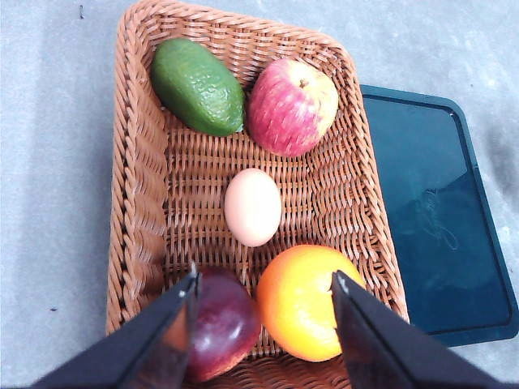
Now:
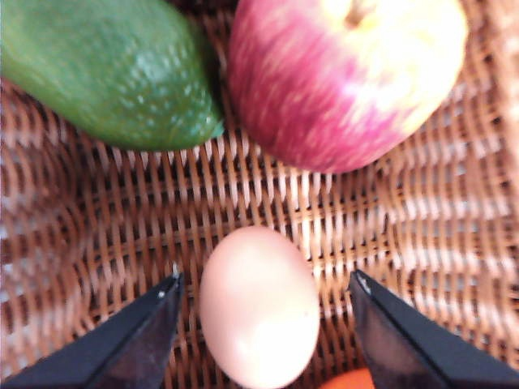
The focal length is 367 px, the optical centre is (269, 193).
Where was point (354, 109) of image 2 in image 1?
[300, 110]
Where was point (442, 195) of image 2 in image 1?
[336, 175]
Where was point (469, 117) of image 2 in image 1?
[345, 139]
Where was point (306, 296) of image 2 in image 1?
[276, 196]
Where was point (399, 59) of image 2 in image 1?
[316, 97]
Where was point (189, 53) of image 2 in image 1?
[238, 90]
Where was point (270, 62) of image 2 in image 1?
[272, 91]
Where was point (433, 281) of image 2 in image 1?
[333, 217]
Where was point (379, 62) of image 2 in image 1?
[309, 96]
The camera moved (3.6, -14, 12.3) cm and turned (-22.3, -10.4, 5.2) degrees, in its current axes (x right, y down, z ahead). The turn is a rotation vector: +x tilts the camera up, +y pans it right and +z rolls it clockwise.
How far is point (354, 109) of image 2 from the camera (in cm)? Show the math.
In image 1: (300, 110)
Lens distortion: small
Without the rotation = (300, 110) rotated by (22.3, 10.4, -5.2) degrees = (366, -78)
Parallax in y = -78 - 109 = -187 px
Pixels from centre = -78 - 193 = -271 px
Depth = (focal length * move down - pixels from centre * move ahead) / parallax = (367 * (-14) - (-271) * 12.3) / (-187) = (-5138 - (-3333.3)) / (-187) = -1804.7 / (-187) = 9.7 cm
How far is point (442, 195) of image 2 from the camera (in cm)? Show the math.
In image 1: (336, 175)
Lens distortion: small
Without the rotation = (336, 175) rotated by (22.3, 10.4, -5.2) degrees = (411, 4)
Parallax in y = 4 - 195 = -191 px
Pixels from centre = 4 - 193 = -189 px
Depth = (focal length * move down - pixels from centre * move ahead) / parallax = (367 * (-14) - (-189) * 12.3) / (-191) = (-5138 - (-2324.7)) / (-191) = -2813.3 / (-191) = 14.7 cm
